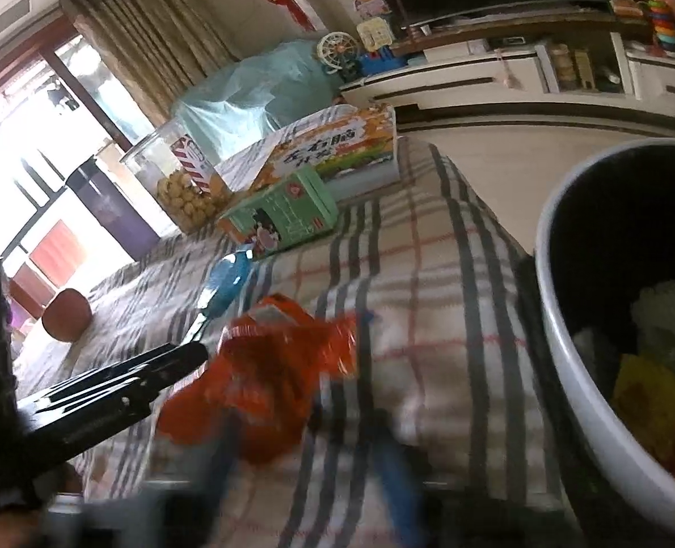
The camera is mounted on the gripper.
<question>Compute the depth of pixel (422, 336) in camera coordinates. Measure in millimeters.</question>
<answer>141</answer>
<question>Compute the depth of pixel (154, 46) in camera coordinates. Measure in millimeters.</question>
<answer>1904</answer>
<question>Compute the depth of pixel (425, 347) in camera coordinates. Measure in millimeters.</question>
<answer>137</answer>
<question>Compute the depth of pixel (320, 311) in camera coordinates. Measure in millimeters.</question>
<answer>187</answer>
